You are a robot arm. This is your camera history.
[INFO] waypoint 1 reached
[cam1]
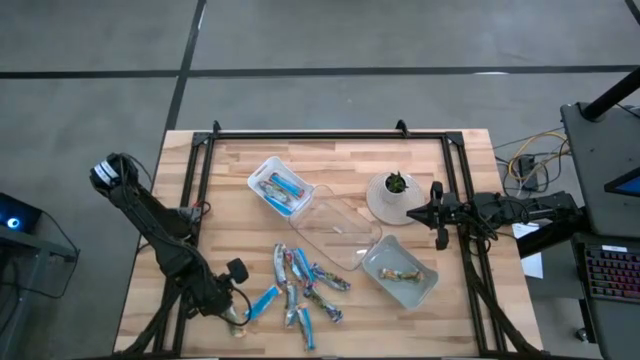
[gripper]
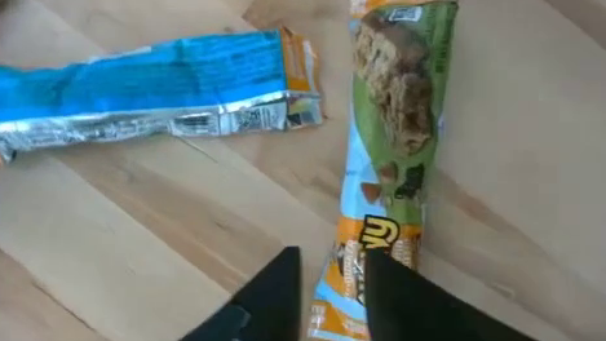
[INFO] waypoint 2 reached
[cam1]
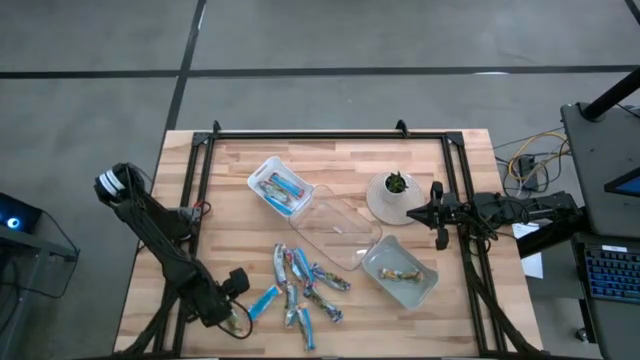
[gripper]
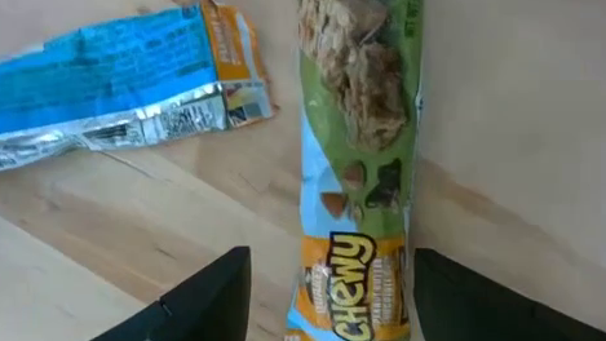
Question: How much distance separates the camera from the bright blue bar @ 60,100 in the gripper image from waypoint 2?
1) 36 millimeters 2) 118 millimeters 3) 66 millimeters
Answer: 2)

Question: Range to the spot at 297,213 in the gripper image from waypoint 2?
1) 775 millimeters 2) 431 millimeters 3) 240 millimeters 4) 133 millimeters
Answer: 4)

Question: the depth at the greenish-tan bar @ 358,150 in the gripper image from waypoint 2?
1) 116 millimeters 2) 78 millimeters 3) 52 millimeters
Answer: 1)

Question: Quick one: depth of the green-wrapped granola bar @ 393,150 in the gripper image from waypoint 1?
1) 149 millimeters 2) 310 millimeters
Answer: 1)

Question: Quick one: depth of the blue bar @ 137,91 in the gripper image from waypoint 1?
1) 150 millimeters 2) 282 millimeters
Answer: 1)

